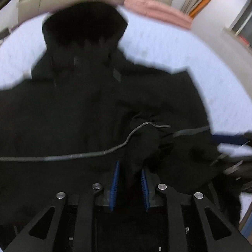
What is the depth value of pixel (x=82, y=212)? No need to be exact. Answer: 5 centimetres
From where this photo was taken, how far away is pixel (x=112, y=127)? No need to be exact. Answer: 17 centimetres
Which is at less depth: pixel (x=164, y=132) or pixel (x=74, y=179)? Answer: pixel (x=74, y=179)
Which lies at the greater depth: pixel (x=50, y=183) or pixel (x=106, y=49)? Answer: pixel (x=106, y=49)
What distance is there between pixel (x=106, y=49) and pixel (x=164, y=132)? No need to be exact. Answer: 24 centimetres
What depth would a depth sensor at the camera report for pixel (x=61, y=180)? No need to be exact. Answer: 12 centimetres
